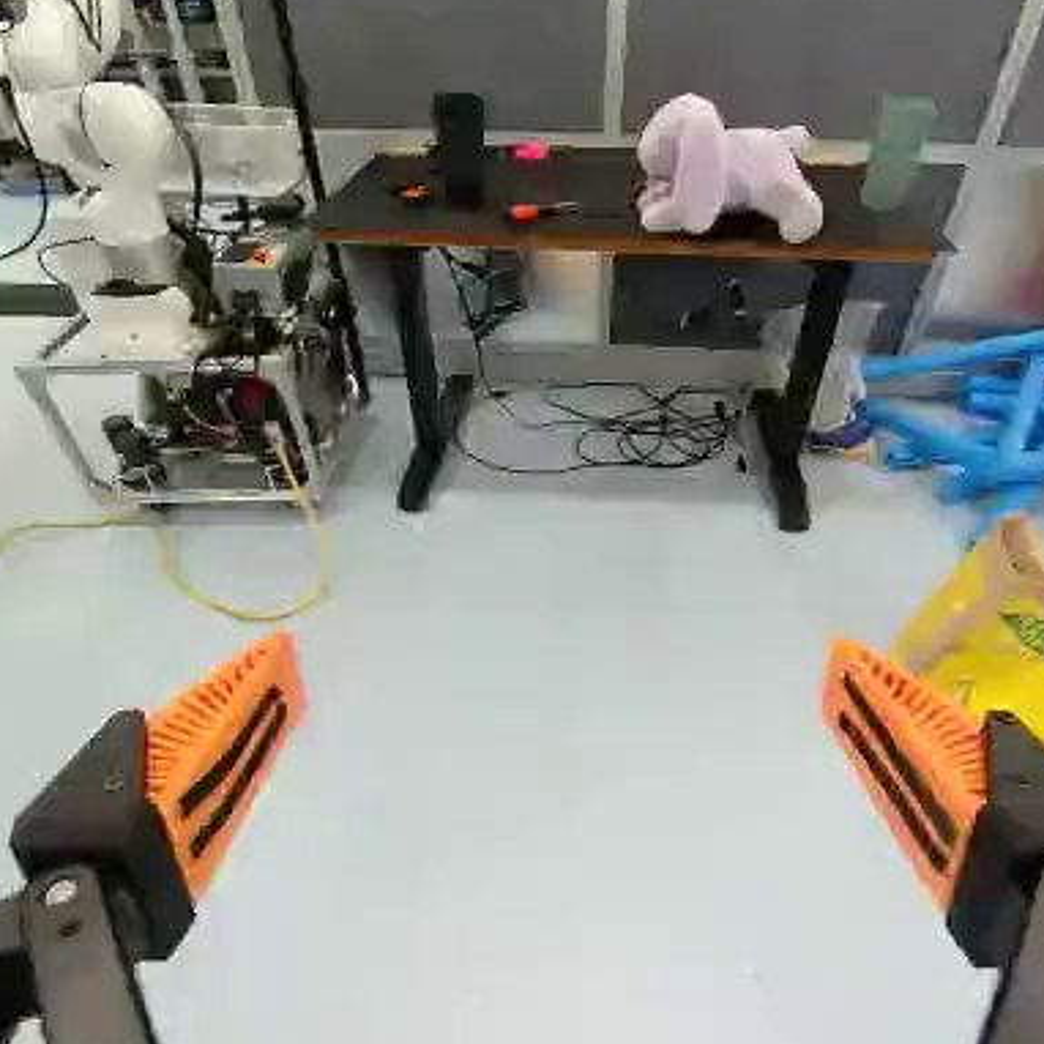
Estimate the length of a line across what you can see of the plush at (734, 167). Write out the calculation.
True span ≈ 26.6 cm
Edge pixels: (636, 161), (805, 172)
Apparent span = sqrt((805 - 636)^2 + (172 - 161)^2) = 169 px
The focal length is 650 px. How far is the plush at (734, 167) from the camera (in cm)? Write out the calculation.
Depth = focal length * true span / apparent span = 650 * 26.6 / 169 = 102.3 cm
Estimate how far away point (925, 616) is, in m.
1.119
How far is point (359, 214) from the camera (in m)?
1.163
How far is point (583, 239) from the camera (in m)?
1.080
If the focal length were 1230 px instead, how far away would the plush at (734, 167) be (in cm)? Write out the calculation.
Depth = focal length * true span / apparent span = 1230 * 26.6 / 169 = 193.6 cm
